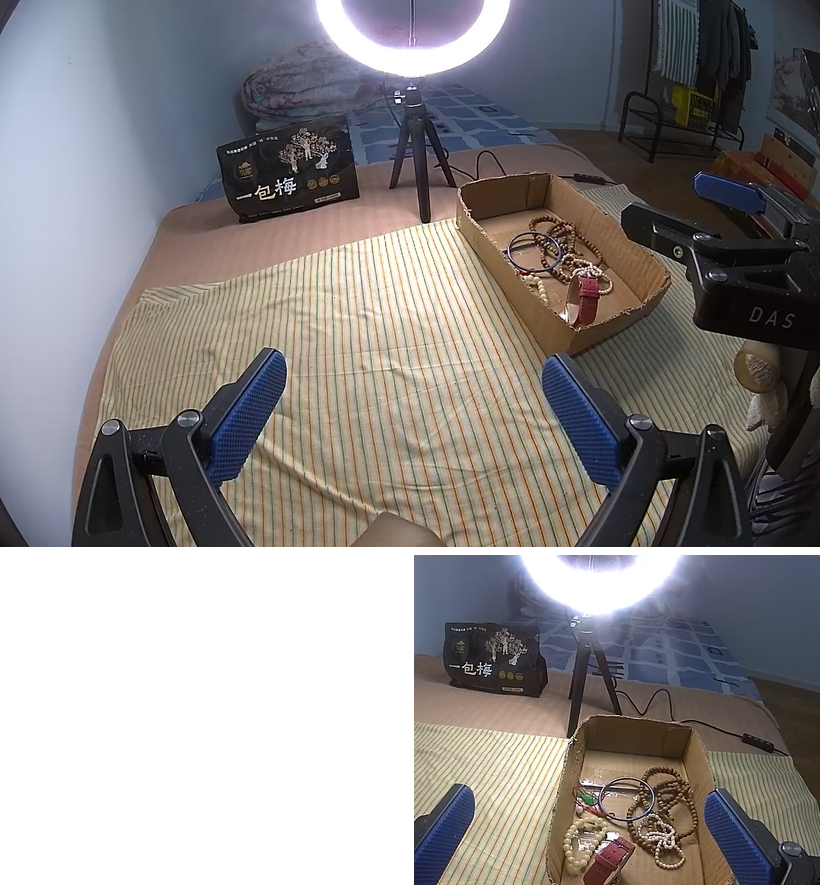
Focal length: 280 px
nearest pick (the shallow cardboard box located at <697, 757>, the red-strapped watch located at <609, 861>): red-strapped watch
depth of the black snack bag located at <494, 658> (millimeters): 531
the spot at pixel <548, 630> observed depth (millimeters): 1014
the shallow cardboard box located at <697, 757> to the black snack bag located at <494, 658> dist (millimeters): 438
